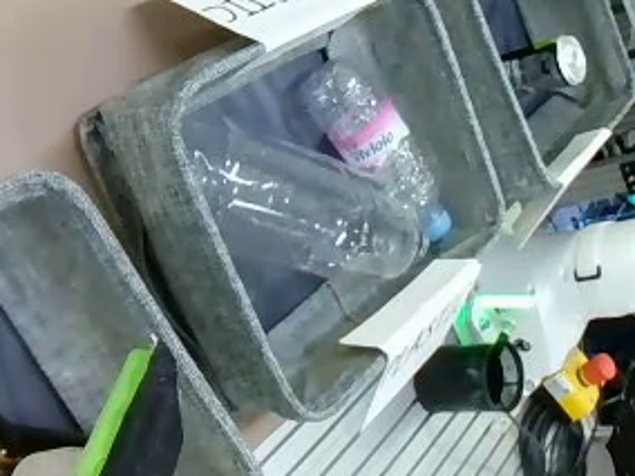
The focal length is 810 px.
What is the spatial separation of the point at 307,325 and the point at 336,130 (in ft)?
0.535

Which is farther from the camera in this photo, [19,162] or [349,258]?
[349,258]

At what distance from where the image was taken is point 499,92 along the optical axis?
67.9 centimetres

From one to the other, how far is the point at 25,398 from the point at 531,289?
2.141 ft

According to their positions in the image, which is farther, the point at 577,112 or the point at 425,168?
the point at 577,112

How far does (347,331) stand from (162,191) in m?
0.211

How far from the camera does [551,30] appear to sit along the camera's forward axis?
91.0cm

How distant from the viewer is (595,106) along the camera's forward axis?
90.3 centimetres

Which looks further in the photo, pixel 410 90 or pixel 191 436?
pixel 410 90

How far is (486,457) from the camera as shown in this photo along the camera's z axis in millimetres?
1006

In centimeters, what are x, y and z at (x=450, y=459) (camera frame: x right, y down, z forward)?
(15.9, 27.0, 95.3)

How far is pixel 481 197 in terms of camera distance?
25.99 inches

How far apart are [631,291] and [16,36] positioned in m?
0.709

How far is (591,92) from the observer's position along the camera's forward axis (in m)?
0.916

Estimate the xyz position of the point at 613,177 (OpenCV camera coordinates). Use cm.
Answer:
(78.4, -15.3, 205.0)

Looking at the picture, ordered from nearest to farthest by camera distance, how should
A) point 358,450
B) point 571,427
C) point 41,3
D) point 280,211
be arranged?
point 41,3
point 280,211
point 358,450
point 571,427

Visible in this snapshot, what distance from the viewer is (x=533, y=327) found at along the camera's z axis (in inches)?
38.22

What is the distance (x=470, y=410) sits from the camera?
918mm

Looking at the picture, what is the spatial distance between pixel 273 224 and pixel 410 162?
5.78 inches

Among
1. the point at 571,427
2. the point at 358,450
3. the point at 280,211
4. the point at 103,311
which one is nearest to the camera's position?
the point at 103,311

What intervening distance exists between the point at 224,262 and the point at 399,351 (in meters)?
0.166

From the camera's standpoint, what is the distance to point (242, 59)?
0.465 m

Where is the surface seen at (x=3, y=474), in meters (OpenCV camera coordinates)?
(-0.162, 0.124, 0.387)
